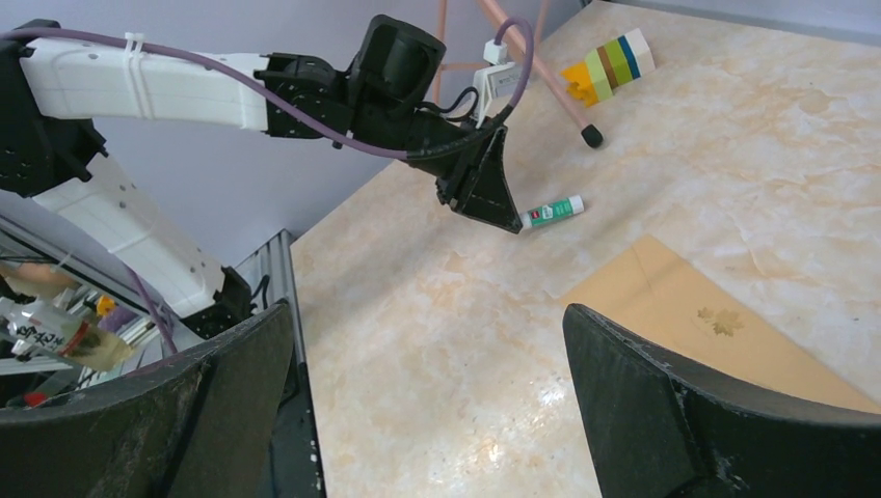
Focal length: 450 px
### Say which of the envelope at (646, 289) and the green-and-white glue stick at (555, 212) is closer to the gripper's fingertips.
The envelope, it's closer.

